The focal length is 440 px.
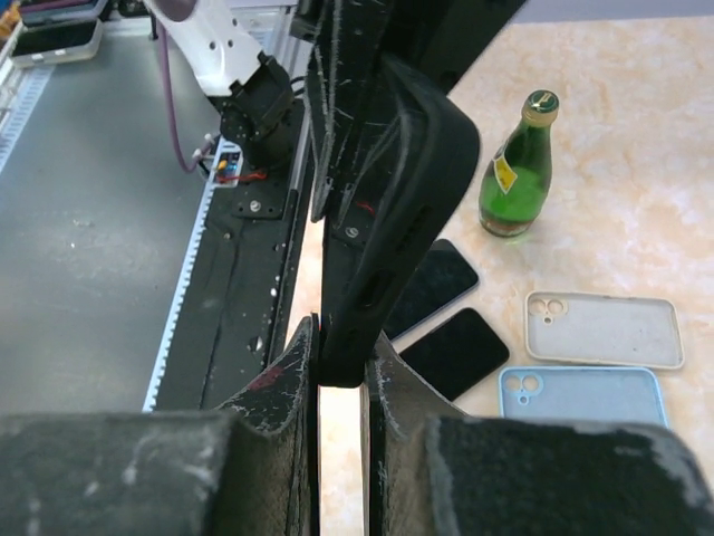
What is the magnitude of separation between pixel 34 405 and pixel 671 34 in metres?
0.951

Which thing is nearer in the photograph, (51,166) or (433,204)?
(433,204)

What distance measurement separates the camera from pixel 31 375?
0.512 metres

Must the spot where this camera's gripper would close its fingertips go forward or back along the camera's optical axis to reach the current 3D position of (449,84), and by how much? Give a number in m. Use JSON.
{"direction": "forward", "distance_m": 0.021}

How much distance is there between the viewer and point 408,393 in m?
0.086

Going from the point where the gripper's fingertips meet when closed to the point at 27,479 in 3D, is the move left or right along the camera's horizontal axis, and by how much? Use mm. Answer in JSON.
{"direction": "left", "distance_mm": 20}

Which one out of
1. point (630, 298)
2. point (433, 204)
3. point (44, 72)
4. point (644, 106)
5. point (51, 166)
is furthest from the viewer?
point (44, 72)

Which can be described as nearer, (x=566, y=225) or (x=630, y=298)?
(x=630, y=298)

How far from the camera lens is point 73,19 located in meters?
0.749

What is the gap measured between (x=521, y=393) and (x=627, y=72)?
0.468 meters

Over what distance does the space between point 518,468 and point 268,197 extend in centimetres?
56.4

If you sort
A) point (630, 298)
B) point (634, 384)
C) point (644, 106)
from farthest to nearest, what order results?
point (644, 106) → point (630, 298) → point (634, 384)

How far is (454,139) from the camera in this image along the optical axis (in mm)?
88

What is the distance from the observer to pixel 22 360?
1.712ft

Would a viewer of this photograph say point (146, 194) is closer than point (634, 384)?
No

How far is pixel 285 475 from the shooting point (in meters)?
0.060

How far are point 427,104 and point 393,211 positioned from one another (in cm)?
2.7

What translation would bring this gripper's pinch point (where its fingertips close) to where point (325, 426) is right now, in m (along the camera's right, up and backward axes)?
(-0.029, -0.140, -0.306)

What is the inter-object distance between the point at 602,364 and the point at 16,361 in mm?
667

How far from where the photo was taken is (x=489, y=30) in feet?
0.498

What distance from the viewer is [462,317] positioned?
1.560ft

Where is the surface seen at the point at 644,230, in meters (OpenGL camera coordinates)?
(0.329, 0.047, -0.495)

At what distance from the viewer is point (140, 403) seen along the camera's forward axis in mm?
484

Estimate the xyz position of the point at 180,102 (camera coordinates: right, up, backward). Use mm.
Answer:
(-273, 262, -670)

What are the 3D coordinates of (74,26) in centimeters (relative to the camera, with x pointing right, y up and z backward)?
(-48.3, 41.9, -73.8)

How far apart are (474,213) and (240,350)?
1.050 ft

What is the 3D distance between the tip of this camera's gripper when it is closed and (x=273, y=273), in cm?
39.5
